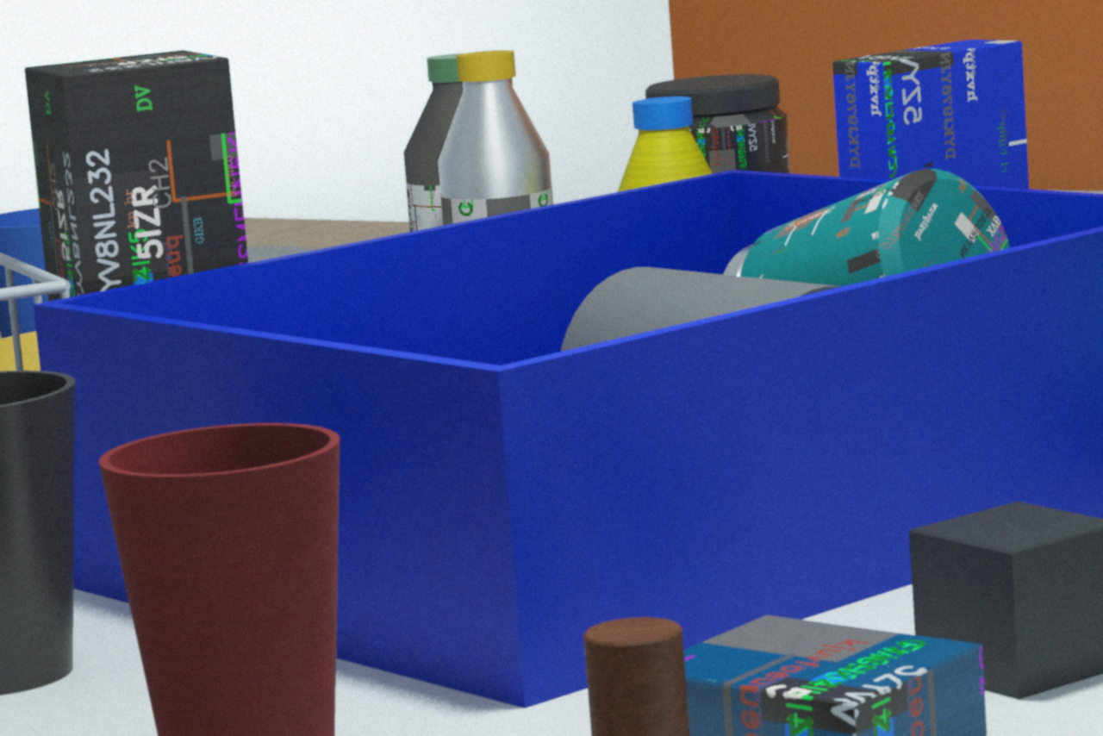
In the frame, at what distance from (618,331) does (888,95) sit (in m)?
0.274

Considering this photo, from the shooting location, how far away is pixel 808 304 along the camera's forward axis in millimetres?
1195

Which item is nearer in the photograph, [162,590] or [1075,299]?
[162,590]

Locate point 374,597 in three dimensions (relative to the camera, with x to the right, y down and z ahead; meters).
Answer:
(-0.065, 0.084, 1.179)

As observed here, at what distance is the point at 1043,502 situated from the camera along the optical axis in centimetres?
129.3

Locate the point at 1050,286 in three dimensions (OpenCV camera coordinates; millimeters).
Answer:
(199, -32, 1284)

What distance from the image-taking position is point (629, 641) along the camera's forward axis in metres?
0.955

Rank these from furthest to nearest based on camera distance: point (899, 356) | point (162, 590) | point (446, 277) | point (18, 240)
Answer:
point (18, 240)
point (446, 277)
point (899, 356)
point (162, 590)

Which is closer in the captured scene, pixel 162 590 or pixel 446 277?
pixel 162 590

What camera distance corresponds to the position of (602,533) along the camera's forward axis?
3.734 feet

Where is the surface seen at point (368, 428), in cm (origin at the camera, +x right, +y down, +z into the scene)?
(-6.6, 2.2, 116.3)

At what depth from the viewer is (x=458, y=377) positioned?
1117 millimetres

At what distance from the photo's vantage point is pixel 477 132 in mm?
1648

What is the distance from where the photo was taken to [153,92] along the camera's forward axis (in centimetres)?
137.6

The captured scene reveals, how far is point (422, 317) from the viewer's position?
1.451 meters

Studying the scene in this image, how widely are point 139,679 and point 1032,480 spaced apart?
0.364 m

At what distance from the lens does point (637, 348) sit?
1141 mm

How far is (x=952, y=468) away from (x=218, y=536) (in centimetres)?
35.9

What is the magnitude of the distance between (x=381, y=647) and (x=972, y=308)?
0.269 m

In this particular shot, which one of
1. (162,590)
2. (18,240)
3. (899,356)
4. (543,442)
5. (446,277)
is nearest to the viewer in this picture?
(162,590)

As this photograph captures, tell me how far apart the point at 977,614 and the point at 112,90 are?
0.474m

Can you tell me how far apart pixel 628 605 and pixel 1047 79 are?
1.188 metres

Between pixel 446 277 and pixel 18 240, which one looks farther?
pixel 18 240
